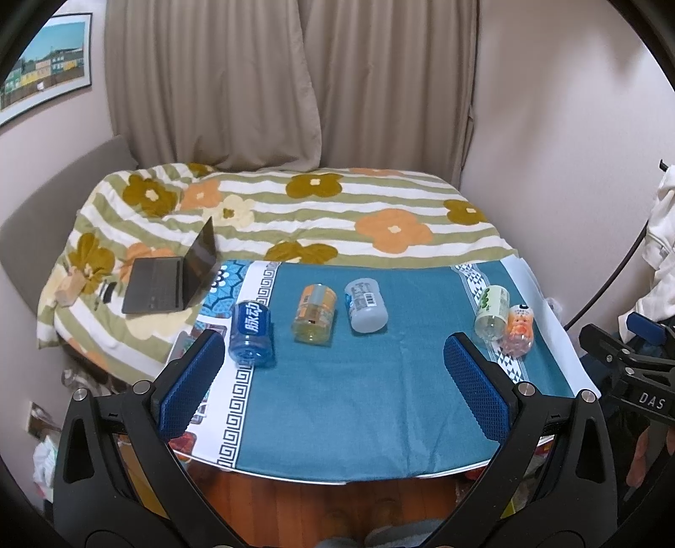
Looking at this photo, what's the depth of the blue cup seen at (249,333), in centimeters? Just the number. -> 34.0
Which is the more distant of the floral quilt seen at (321,210) and the orange cartoon cup seen at (520,330)? -> floral quilt
Find out if the table seen at (338,476) is farther than 60cm from the camera
(Y/N) -> N
I wonder if the white cup seen at (365,304) is further away from the camera than the open laptop seen at (173,278). (Y/N) -> N
